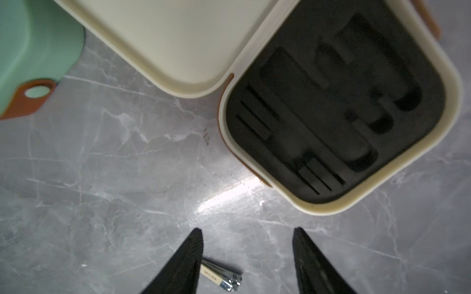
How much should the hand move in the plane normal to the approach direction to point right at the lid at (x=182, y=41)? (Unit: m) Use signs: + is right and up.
(-0.035, 0.095)
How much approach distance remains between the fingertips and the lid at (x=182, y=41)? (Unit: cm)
5.0
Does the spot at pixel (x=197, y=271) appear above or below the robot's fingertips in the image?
below
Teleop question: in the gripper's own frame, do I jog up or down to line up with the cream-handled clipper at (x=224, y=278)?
down
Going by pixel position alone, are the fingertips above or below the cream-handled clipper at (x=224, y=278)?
above
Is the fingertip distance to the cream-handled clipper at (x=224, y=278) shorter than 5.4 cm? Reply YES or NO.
NO
